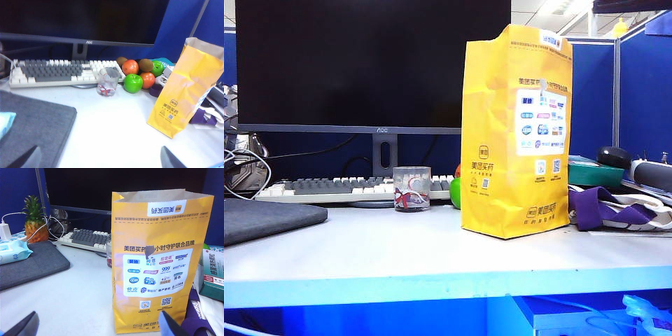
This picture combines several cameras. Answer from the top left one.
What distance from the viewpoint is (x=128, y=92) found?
2.206ft

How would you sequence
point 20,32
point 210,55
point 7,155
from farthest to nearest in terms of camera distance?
point 20,32, point 210,55, point 7,155

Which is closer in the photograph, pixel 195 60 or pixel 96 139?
pixel 195 60

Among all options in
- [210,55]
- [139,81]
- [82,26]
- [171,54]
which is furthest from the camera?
[171,54]

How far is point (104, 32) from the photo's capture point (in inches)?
23.11

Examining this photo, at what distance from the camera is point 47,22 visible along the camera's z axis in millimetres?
492

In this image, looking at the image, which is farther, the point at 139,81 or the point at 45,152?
the point at 139,81

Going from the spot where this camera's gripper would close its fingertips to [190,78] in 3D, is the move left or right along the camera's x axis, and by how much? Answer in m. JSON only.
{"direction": "right", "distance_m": 0.202}

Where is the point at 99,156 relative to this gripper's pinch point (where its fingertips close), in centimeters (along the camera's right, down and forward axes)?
(-3.0, 14.3, 30.5)

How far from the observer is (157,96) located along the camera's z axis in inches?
26.98

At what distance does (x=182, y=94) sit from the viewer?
17.21 inches

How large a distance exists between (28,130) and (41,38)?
287 mm

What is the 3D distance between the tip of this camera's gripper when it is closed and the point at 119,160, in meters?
0.35

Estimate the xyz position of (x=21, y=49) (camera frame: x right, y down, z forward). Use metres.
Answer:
(-0.325, -0.121, 0.554)

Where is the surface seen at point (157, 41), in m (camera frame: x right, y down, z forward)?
(0.239, -0.239, 0.892)

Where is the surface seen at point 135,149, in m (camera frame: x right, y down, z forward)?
(0.056, 0.181, 0.440)

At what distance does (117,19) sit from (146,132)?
40.6 centimetres

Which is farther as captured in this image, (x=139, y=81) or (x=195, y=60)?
(x=139, y=81)

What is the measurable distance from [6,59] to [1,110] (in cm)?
20.9

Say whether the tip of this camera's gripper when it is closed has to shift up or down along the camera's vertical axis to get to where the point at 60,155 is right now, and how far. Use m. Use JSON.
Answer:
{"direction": "down", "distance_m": 0.131}

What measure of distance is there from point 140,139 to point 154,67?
362 millimetres

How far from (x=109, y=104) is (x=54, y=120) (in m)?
0.21

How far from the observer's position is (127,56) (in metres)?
0.87

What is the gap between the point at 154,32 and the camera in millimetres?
683

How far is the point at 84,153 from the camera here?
397 mm

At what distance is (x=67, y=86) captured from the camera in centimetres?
62.0
